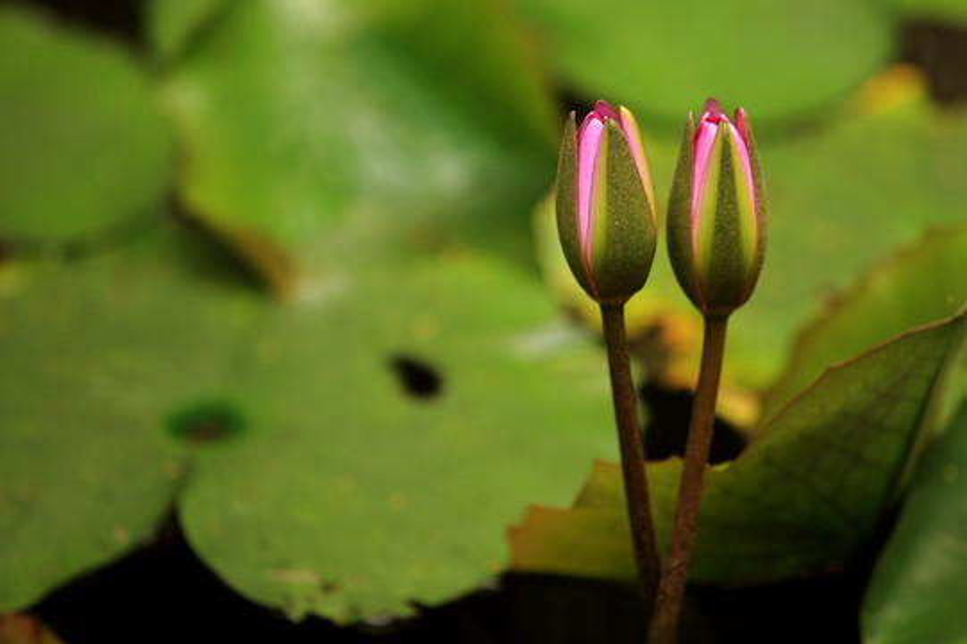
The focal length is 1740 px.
distance from the green sepal at pixel <683, 215> to the green lily pad at pixel <773, 480> ... 130 millimetres
estimated width of the flower stem at pixel <630, 448> ... 5 millimetres
nearer of the lotus flower bud at pixel <717, 211> and the green lily pad at pixel <773, 480> ... the lotus flower bud
longest side of the green sepal at pixel <683, 215> ... 51 millimetres
length estimate for the lotus flower bud at pixel <717, 211> ... 57 millimetres
the lotus flower bud at pixel <717, 211> measured width ... 25 millimetres
